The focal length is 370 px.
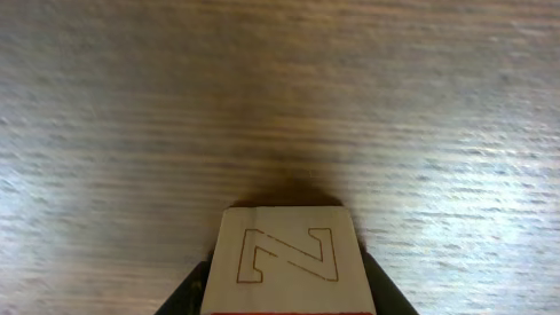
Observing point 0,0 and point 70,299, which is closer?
point 0,0

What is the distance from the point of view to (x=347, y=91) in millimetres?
76

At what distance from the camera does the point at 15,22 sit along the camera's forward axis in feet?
0.227

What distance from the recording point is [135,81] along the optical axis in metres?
0.075

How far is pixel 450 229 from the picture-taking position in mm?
93

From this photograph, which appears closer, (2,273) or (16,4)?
(16,4)

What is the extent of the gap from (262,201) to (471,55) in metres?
0.054

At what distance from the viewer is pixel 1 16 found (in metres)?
0.069

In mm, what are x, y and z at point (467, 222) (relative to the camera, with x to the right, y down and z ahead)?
(46, 16, 92)

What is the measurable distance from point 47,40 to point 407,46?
0.070 meters

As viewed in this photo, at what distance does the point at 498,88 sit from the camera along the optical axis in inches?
3.02

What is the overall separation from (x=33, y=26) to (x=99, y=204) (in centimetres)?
4.1

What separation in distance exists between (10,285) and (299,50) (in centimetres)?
9.9

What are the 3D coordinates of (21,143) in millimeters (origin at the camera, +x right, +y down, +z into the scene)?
(-57, -3, 81)

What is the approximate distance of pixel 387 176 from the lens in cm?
8.6

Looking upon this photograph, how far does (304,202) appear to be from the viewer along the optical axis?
89 millimetres

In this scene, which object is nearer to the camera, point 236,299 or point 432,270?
point 236,299

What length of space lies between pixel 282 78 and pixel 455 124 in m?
0.039

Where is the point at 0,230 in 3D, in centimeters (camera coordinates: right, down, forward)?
(-7.0, 1.8, 9.1)

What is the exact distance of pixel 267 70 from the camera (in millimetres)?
74
